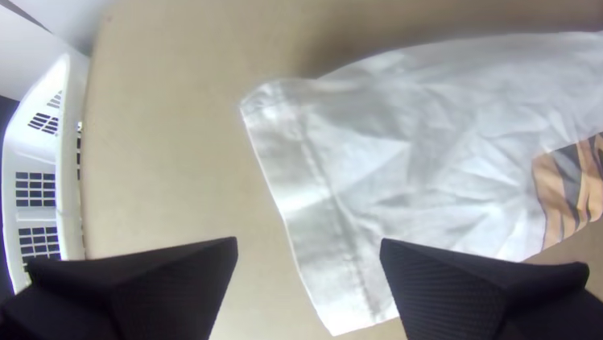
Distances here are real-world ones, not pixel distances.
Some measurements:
> The spot at pixel (189, 25) to the spot at pixel (225, 210), how far?
186 millimetres.
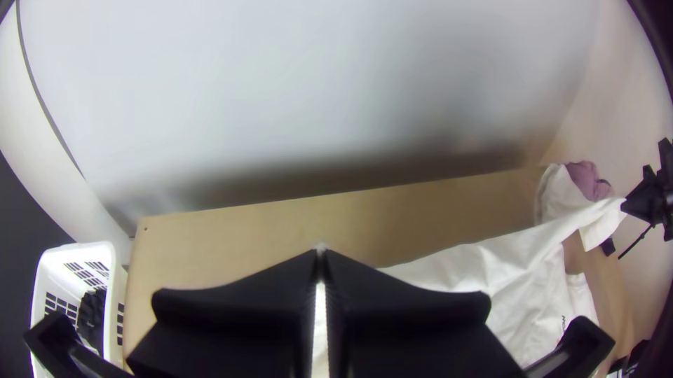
> The spot at pixel (255, 57) to the spot at pixel (317, 12), how far?
143 millimetres.
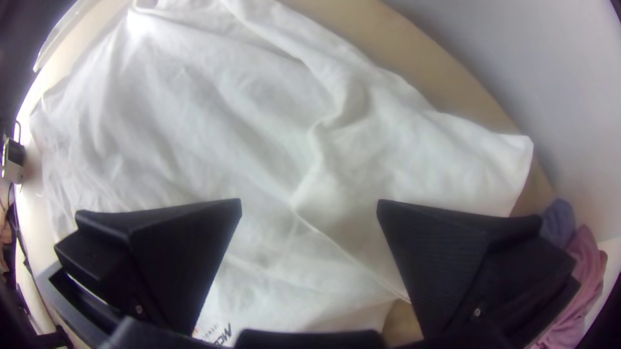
> The cloth at (259, 128) to the spot at pixel (275, 44), how far?
93 millimetres.
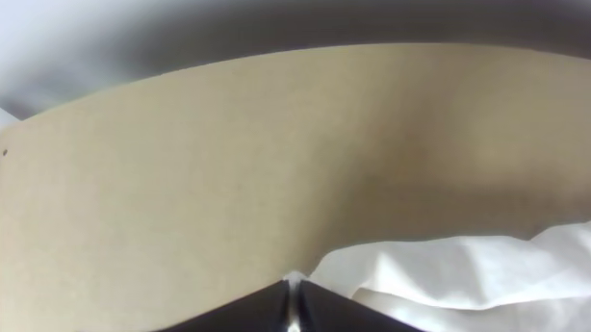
> The spot at pixel (537, 181) to the white cloth at (450, 268), how far?
78 millimetres.
